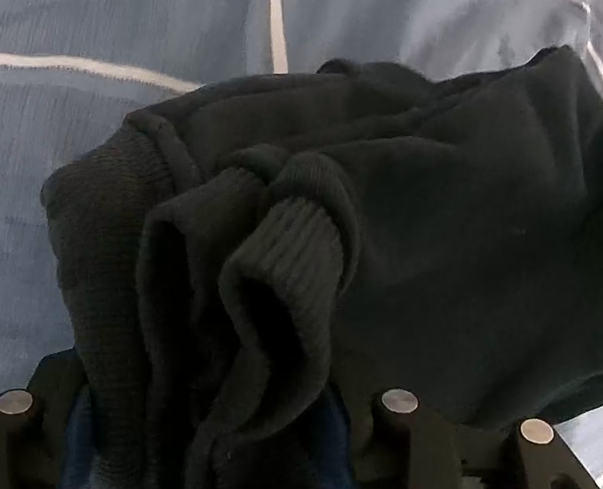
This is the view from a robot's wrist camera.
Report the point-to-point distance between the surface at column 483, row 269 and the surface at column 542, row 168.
Around 4.6 centimeters
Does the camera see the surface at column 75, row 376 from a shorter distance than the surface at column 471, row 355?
Yes
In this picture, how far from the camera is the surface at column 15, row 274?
Around 16.2 centimeters
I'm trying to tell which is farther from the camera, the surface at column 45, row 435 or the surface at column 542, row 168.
The surface at column 542, row 168
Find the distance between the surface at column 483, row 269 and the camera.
Around 14.6 centimeters
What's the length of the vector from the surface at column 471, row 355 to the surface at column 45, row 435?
Around 12.0 centimeters
